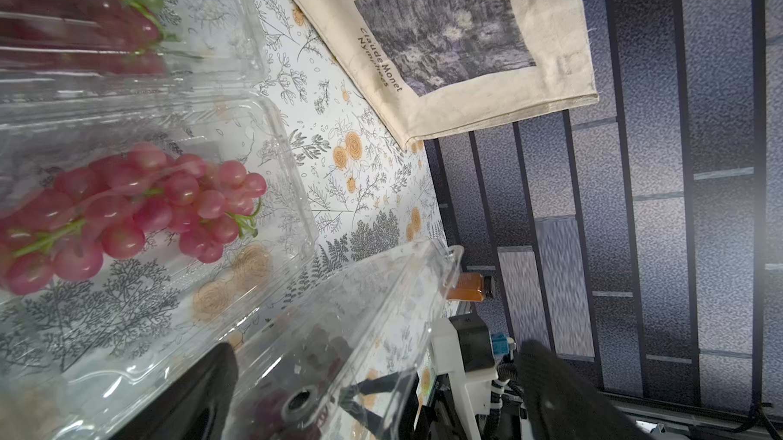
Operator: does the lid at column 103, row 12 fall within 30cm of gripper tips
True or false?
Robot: True.
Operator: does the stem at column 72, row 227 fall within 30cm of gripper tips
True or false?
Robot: True.
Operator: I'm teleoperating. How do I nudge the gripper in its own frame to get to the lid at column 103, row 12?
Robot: Left by 13.1cm; up by 9.6cm; forward by 10.0cm.
